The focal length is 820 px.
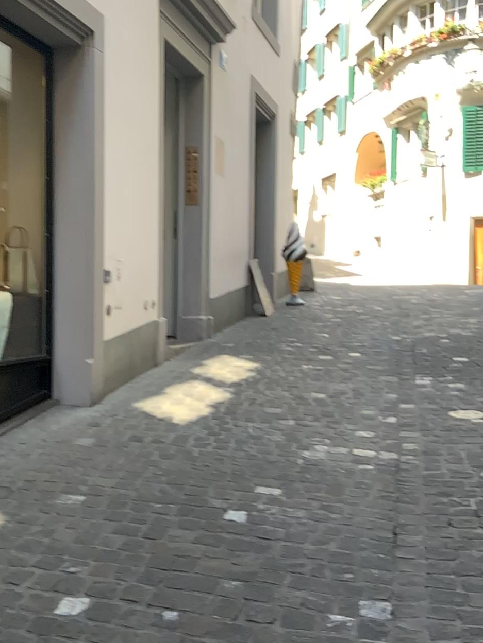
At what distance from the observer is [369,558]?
2.80 metres

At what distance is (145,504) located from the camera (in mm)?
3223

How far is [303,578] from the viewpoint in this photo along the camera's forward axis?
266cm

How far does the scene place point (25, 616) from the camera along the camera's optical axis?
7.76ft

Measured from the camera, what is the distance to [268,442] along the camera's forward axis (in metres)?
4.04

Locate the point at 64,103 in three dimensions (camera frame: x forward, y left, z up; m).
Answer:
(4.78, 1.04, 1.28)

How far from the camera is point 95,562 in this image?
2717 mm

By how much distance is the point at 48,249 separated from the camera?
493 centimetres

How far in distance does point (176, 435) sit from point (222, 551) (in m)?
1.35

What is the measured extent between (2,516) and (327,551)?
1211 millimetres

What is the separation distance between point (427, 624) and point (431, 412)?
2.24m

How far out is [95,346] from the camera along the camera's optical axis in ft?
15.7

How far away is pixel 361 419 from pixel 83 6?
2.73 m

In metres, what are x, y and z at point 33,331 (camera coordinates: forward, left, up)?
(4.84, 1.24, -0.06)

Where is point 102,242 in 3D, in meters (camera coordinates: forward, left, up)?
(4.80, 0.81, 0.47)

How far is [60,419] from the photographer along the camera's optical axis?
433 cm
